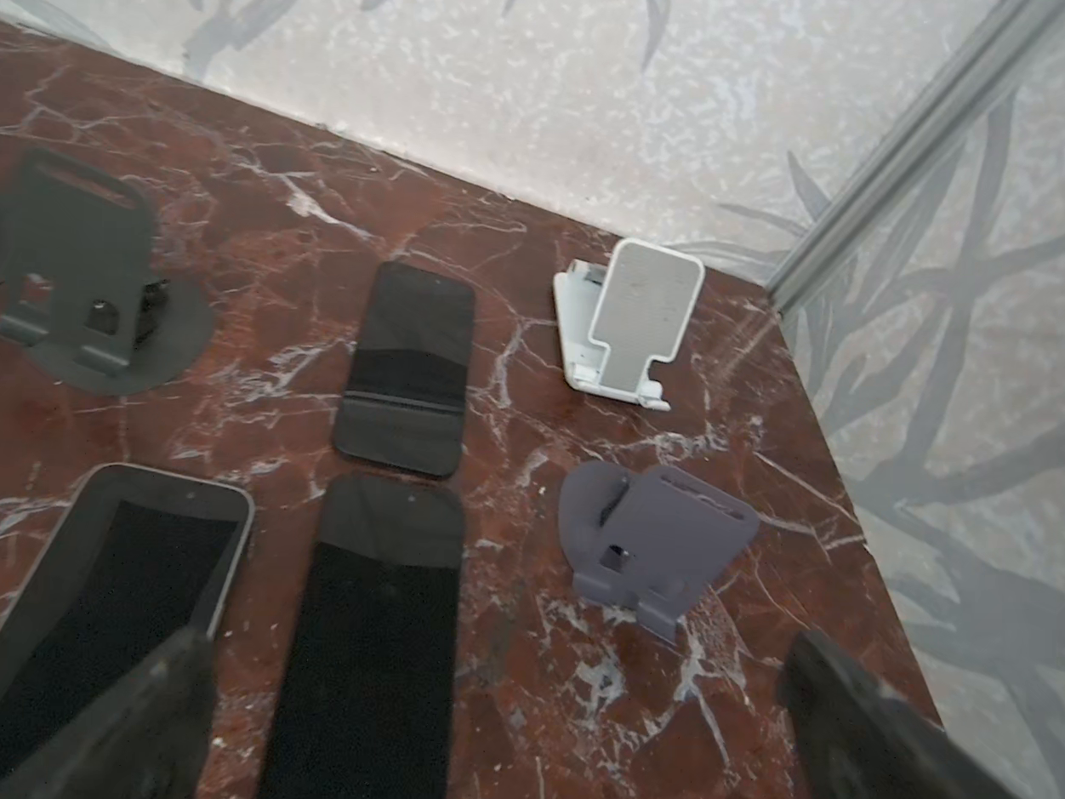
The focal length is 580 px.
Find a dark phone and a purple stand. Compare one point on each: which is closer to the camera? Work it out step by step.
Dark phone: at (401, 369), depth ≈ 35.0 cm
Purple stand: at (657, 536), depth ≈ 27.5 cm
Depths: 27.5 < 35.0
Closer: purple stand
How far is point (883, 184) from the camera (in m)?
0.51
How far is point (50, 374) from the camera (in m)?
0.28
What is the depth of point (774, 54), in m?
0.48
